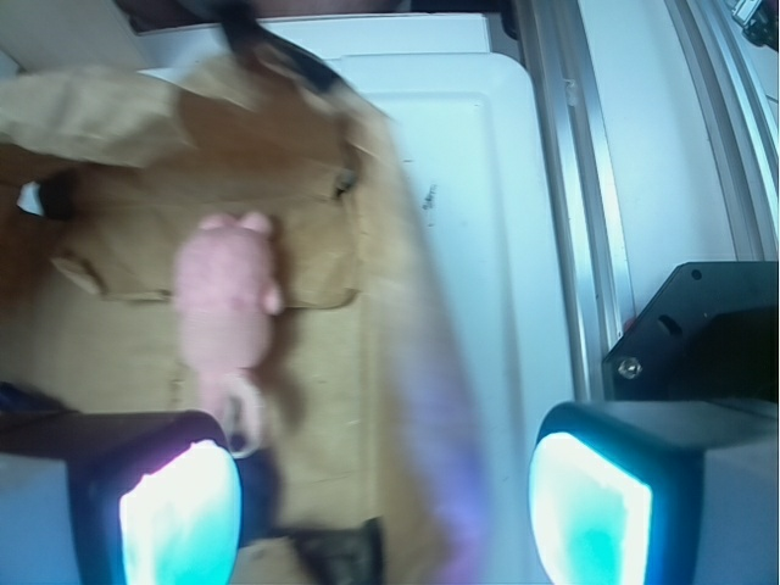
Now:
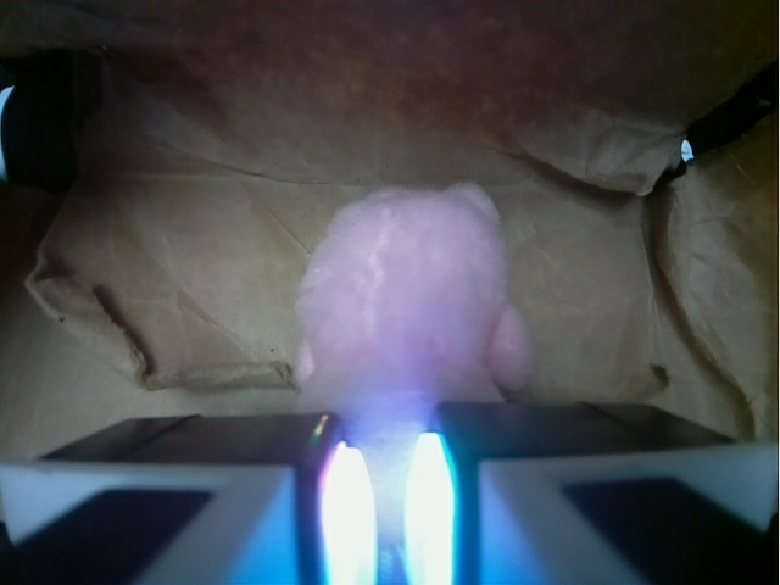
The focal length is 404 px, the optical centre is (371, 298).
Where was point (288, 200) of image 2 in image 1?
[173, 214]
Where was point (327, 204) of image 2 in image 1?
[192, 214]
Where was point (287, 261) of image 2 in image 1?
[170, 245]
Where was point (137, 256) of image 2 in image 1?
[102, 247]
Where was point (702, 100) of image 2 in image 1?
[340, 155]
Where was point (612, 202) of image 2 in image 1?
[344, 202]
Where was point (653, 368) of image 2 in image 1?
[347, 292]
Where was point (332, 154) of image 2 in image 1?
[194, 188]
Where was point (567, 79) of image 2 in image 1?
[284, 148]
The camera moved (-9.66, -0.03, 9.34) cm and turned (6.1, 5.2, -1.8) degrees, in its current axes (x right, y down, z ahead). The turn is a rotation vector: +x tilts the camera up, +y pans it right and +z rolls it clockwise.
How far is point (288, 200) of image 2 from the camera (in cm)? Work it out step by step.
In image 1: (173, 214)
Lens distortion: small
With the camera's turn undone = (173, 214) rotated by (-6.1, -5.2, 1.8) degrees = (132, 248)
Disparity in x = 132 - 288 = -156 px
Pixels from centre = 132 - 371 = -239 px
Depth = (focal length × move right - pixels from centre × move ahead) / disparity = (404 × (-9.66) - (-239) × 9.34) / (-156) = (-3902.64 - (-2232.26)) / (-156) = -1670.38 / (-156) = 10.7 cm
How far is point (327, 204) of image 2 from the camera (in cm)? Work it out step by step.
In image 1: (192, 214)
Lens distortion: small
With the camera's turn undone = (192, 214) rotated by (-6.1, -5.2, 1.8) degrees = (152, 249)
Disparity in x = 152 - 327 = -175 px
Pixels from centre = 152 - 371 = -219 px
Depth = (focal length × move right - pixels from centre × move ahead) / disparity = (404 × (-9.66) - (-219) × 9.34) / (-175) = (-3902.64 - (-2045.46)) / (-175) = -1857.18 / (-175) = 10.6 cm
